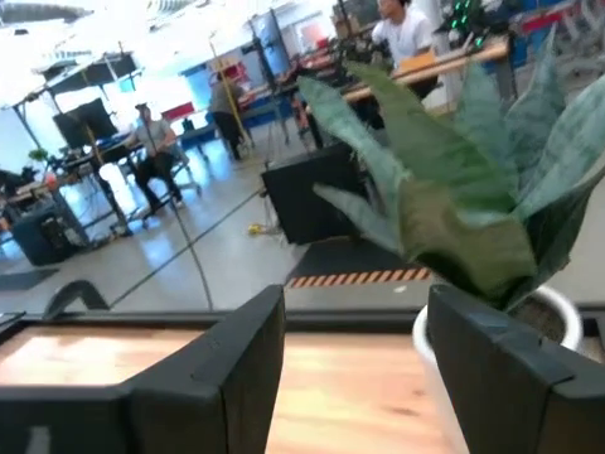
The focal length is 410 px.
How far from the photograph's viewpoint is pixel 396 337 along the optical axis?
0.386 metres

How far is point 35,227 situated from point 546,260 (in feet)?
16.071

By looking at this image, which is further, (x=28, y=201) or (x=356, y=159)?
(x=28, y=201)

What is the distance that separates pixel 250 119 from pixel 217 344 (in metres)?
5.081

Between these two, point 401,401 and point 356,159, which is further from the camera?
point 356,159

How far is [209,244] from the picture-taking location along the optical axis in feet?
11.330

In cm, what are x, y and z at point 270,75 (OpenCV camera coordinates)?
(-28.2, -135.9, 369.0)

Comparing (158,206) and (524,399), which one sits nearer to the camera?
(524,399)

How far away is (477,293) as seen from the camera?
21.4 cm

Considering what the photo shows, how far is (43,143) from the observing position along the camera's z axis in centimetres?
455.2

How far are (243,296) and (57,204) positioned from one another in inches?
116.96

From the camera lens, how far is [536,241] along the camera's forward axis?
0.663 feet

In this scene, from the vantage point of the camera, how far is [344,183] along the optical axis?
2.513 m

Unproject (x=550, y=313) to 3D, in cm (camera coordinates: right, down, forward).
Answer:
(15.4, 5.4, 24.5)

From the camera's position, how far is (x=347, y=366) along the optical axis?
1.224ft

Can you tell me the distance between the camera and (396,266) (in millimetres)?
2133

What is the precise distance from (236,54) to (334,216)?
284.3 centimetres
